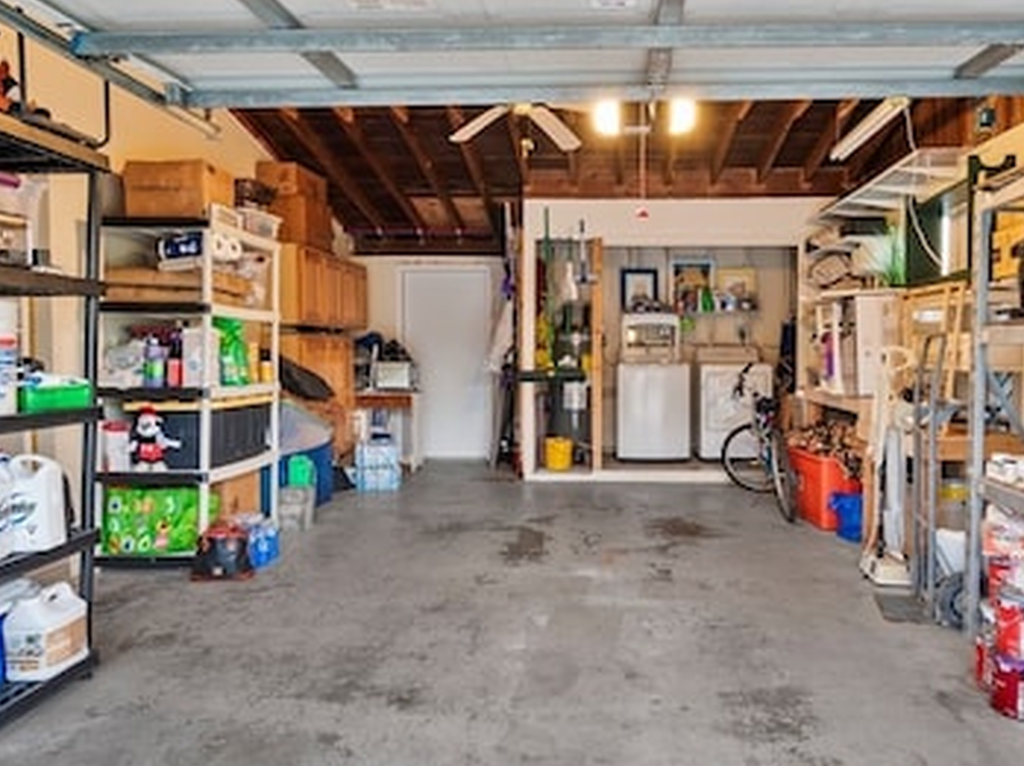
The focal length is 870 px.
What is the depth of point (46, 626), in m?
2.986
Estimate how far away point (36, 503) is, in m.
2.928
